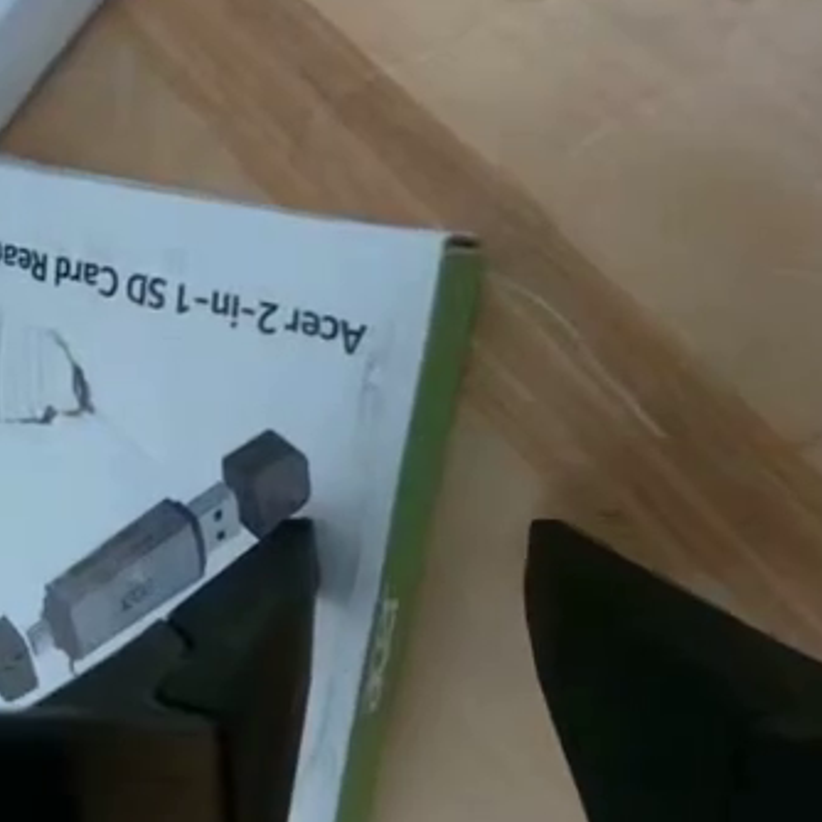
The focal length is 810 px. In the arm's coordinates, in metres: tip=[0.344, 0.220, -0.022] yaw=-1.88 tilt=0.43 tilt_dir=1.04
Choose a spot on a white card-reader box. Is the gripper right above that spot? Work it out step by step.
White card-reader box: pixel (168, 463)
Spot straight below the gripper: (417, 552)
Gap right in the image ≈ -0.028 m
Gap up in the image ≈ 0.013 m
Image right, in the arm's axes = (cos(yaw), sin(yaw)) = (cos(-1.88), sin(-1.88)) = (-0.304, -0.953)
Image up, in the arm's axes = (-sin(yaw), cos(yaw)) = (0.953, -0.304)
Move = gap right · image right + gap up · image up = -0.028 · (-0.304, -0.953) + 0.013 · (0.953, -0.304) = (0.021, 0.023) m
New position = tip + move = (0.344, 0.220) + (0.021, 0.023) = (0.365, 0.243) m
Distance to move = √(0.021² + 0.023²) = 0.031 m
Lined up (within 0.02 m)? 0.031 ≥ 0.02, so no
